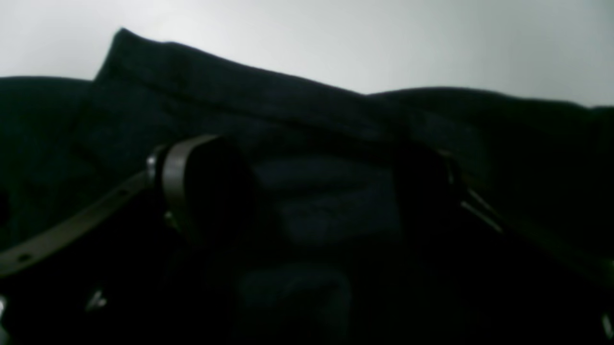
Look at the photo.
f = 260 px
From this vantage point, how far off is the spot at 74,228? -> ~5 cm.
